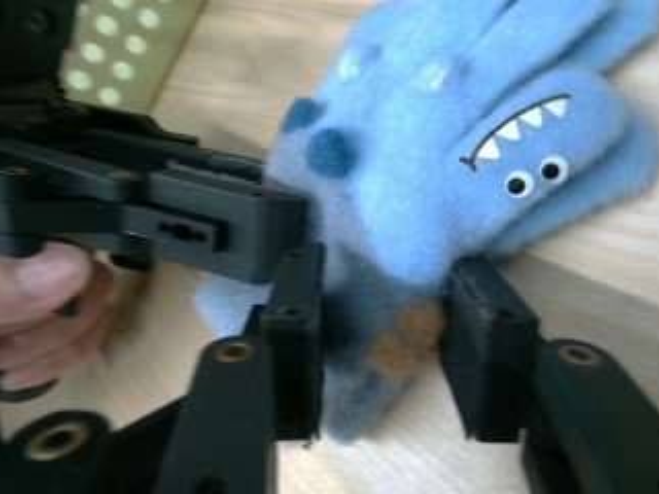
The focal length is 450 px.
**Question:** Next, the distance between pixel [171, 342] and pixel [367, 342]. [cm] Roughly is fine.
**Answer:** My estimate is 12 cm.

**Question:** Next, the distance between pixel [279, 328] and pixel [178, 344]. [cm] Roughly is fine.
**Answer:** My estimate is 13 cm.

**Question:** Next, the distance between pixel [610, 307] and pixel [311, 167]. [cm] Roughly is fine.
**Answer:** My estimate is 7 cm.

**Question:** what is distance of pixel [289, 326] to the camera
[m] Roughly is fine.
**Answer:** Depth: 0.07 m.

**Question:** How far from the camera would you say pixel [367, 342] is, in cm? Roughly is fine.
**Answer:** Somewhere near 9 cm.

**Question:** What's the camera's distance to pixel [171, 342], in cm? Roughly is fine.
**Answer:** Around 18 cm.

